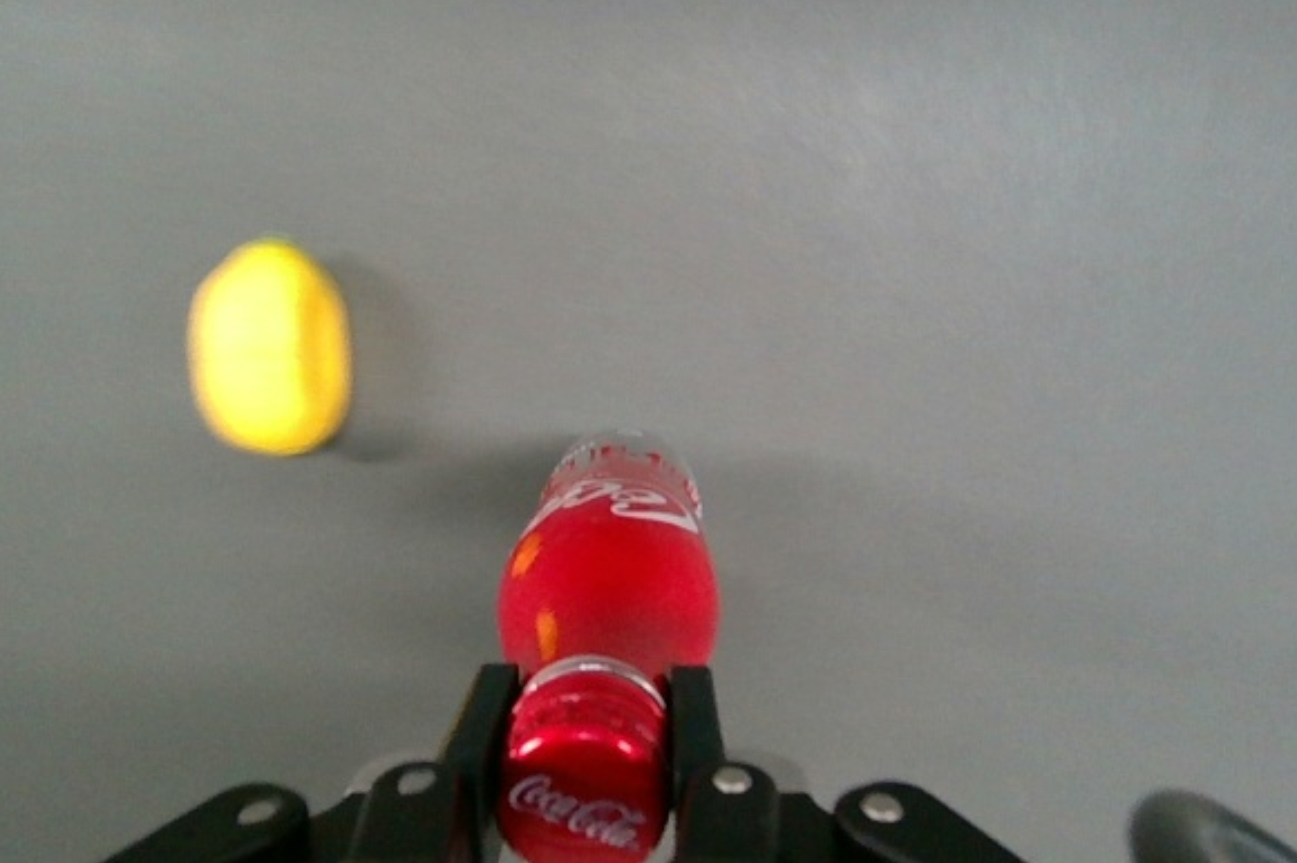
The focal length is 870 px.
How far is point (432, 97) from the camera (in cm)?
35.1
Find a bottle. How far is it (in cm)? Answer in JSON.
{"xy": [609, 602], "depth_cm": 15.9}
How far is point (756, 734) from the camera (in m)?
0.39
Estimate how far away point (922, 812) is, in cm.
10.0
